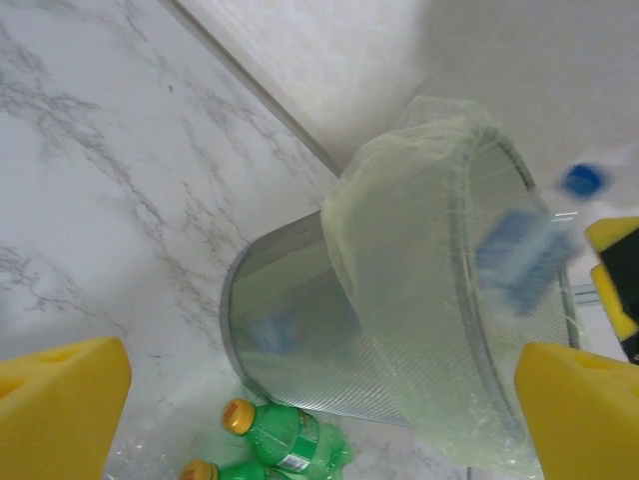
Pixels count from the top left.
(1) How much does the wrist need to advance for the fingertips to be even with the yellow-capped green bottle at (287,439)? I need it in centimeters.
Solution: ~16.3cm
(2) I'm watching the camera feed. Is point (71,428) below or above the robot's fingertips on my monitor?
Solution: below
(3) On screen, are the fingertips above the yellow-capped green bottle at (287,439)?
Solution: yes
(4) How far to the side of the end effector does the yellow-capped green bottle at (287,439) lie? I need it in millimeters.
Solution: 34mm to the left
